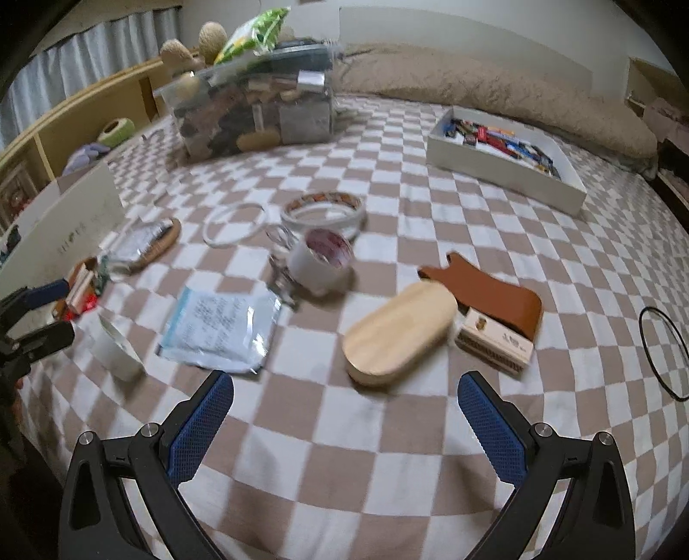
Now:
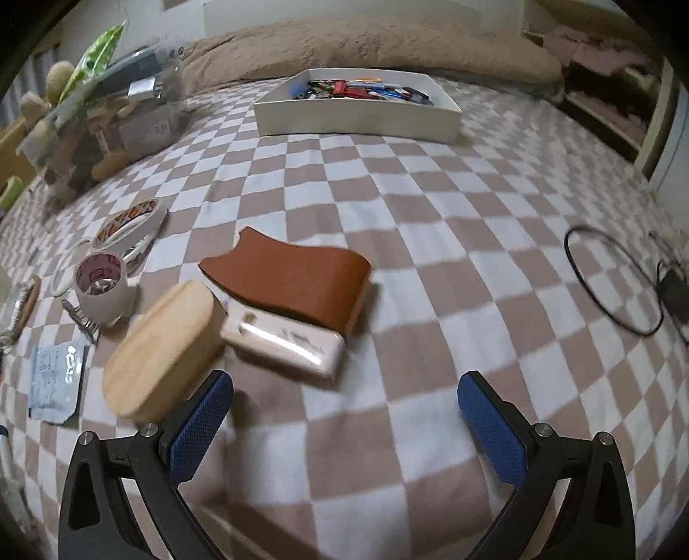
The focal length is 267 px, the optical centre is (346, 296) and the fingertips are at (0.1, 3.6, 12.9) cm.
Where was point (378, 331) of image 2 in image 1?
[538, 348]
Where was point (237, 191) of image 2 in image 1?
[427, 214]
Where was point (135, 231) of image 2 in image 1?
[346, 220]
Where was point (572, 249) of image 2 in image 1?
[643, 323]
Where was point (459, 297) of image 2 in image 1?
[580, 339]
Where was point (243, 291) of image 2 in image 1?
[465, 299]
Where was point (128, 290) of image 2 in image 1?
[343, 269]
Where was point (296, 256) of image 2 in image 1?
[497, 286]
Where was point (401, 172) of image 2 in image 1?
[544, 236]
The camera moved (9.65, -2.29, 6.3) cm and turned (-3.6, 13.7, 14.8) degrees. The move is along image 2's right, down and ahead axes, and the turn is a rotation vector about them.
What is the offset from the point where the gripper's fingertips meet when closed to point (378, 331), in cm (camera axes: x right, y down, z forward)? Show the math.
In image 1: (538, 348)
Lens distortion: too large to triangulate
Estimated depth ~ 13.7 cm
Right of the camera = (x - centre x) * depth / focal length = (378 - 346) * 13.7 / 267 = 1.6 cm
Down from the camera = (y - centre y) * depth / focal length = (331 - 296) * 13.7 / 267 = 1.8 cm
Offset = (right, down, depth) - fingertips = (1.6, 1.8, 13.7) - (0.1, 3.6, 12.9) = (1.5, -1.8, 0.8) cm
If I closed now, would that point be between the fingertips? maybe
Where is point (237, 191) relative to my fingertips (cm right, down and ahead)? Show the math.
In image 1: (427, 214)
Lens distortion: too large to triangulate
Estimated depth ~ 22.0 cm
Right of the camera ~ -10.2 cm
Down from the camera ~ -9.9 cm
Offset = (right, down, depth) - fingertips = (-10.2, -9.9, 22.0) - (0.1, 3.6, 12.9) = (-10.3, -13.5, 9.1) cm
If I closed now, would that point be between the fingertips? no
